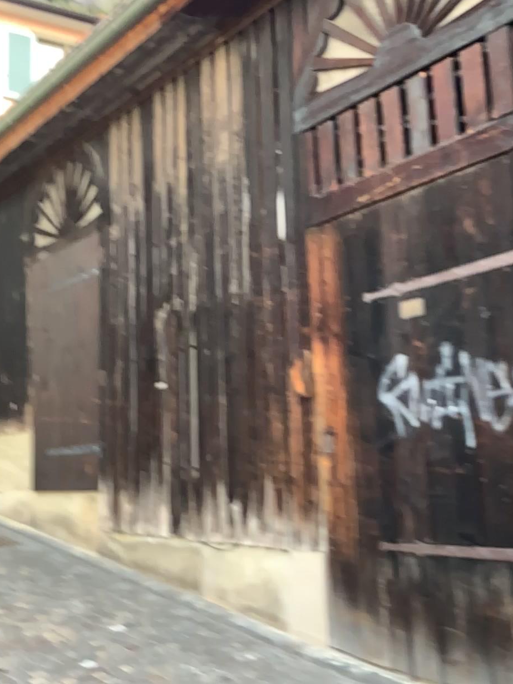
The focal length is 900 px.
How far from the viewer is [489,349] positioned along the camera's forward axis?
4384 mm

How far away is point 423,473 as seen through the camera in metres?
4.72

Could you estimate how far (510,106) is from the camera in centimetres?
433

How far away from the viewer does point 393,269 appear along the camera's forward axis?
4945mm

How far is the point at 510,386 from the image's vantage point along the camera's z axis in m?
4.27

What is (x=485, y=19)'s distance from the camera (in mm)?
4470

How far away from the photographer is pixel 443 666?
4.56 m

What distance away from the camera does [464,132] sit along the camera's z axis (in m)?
4.58

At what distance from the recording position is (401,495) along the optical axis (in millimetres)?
4835
